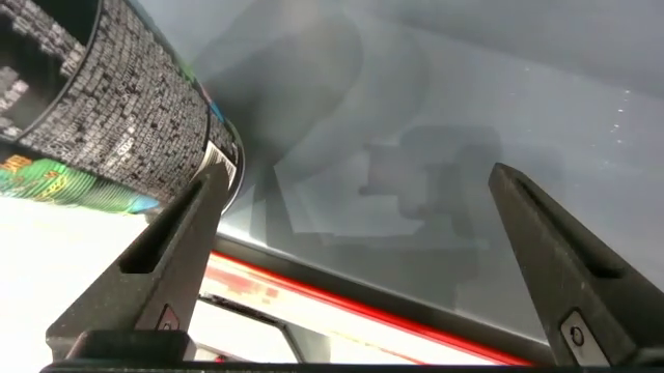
From the lens, the can at (114, 115) is about 0.090m away.
Out of the spot at pixel (412, 265) and the spot at pixel (623, 96), closest to the camera is the spot at pixel (412, 265).
The distance between the lens and the shelf board at (414, 155) is 0.174m.
Seen from the camera, of the spot at pixel (395, 147) and the spot at pixel (130, 322) the further one is the spot at pixel (395, 147).
